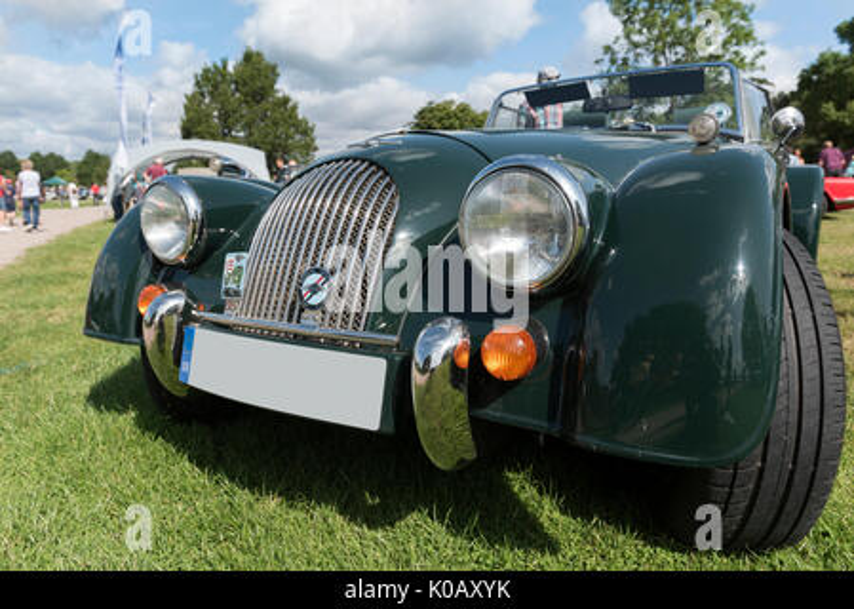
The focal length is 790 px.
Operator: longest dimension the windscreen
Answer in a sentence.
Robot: The actual length of the windscreen is close to 0.94 m.
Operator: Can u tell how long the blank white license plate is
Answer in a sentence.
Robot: The real-world length of the blank white license plate comes to approximately 0.45 m.
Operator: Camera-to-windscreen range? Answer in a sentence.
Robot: The windscreen has a depth from the camera of 2.99 m.
